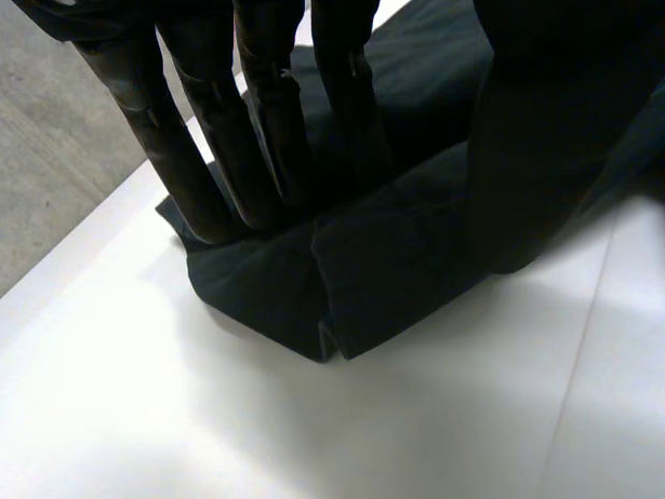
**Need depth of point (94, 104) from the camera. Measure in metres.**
0.513 m

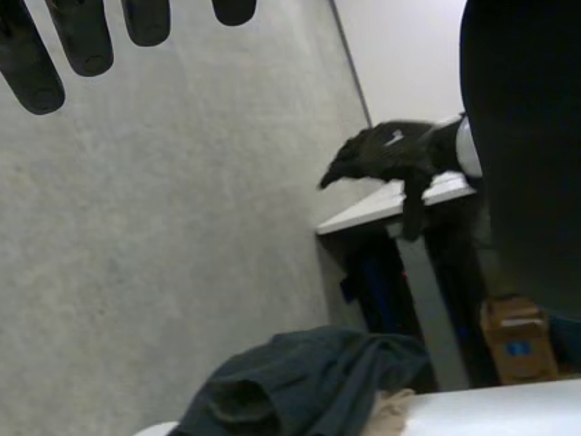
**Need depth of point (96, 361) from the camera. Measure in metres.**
0.836 m

